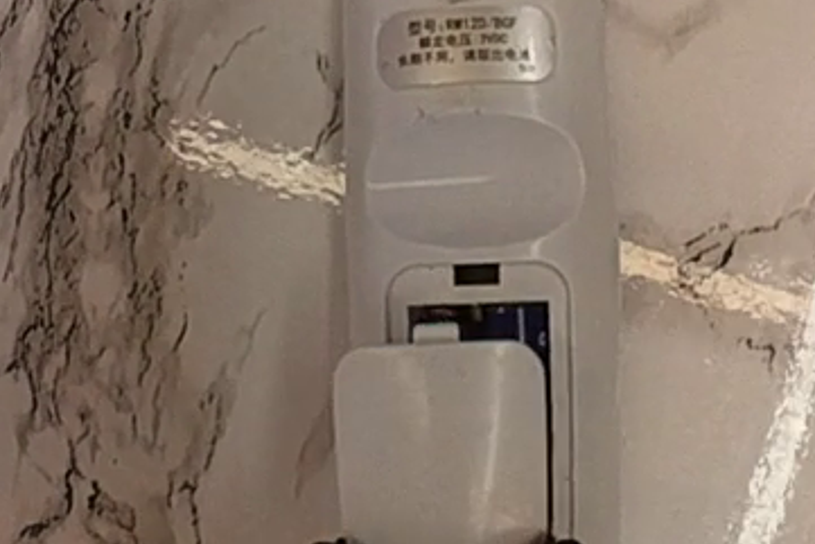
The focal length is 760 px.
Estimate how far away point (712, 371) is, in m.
0.128
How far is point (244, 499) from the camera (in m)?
0.138
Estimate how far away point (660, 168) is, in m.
0.132
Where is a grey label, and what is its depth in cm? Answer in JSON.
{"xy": [452, 46], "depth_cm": 11.5}
